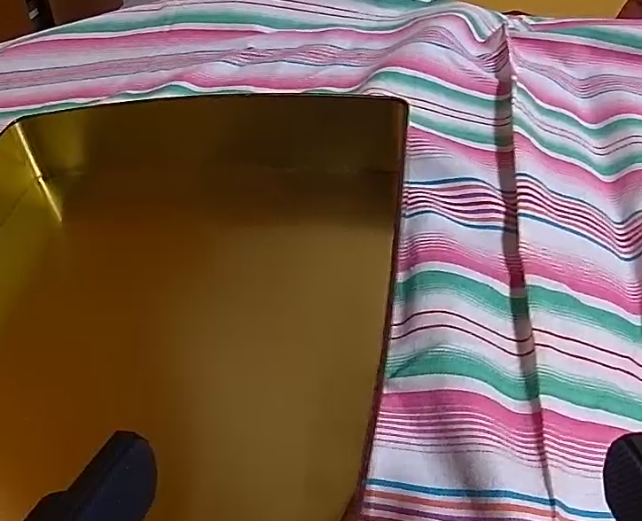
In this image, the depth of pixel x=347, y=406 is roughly 21 cm.
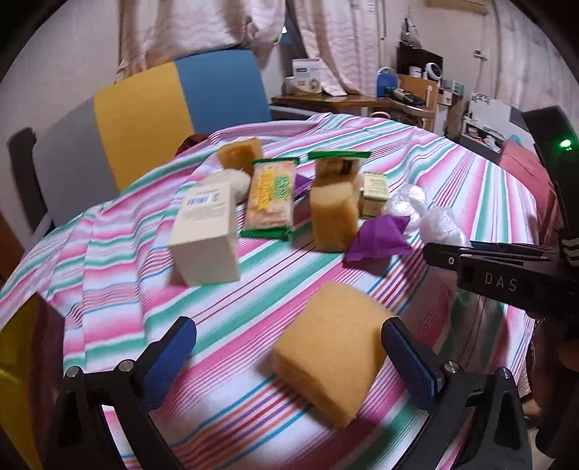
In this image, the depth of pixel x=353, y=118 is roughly 62 cm.
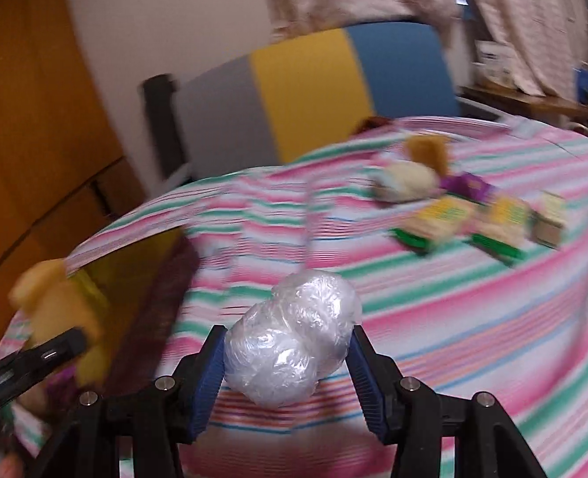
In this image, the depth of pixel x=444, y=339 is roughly 15 cm.
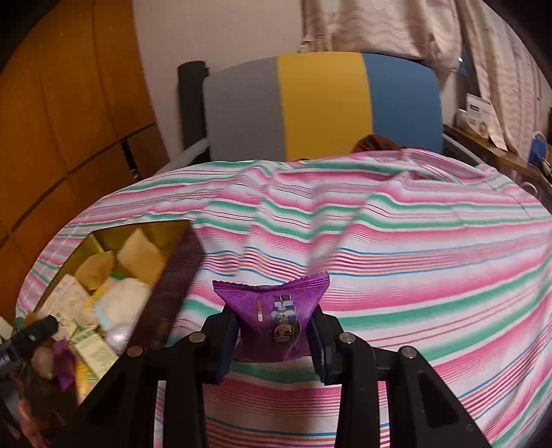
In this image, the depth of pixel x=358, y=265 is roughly 21 cm.
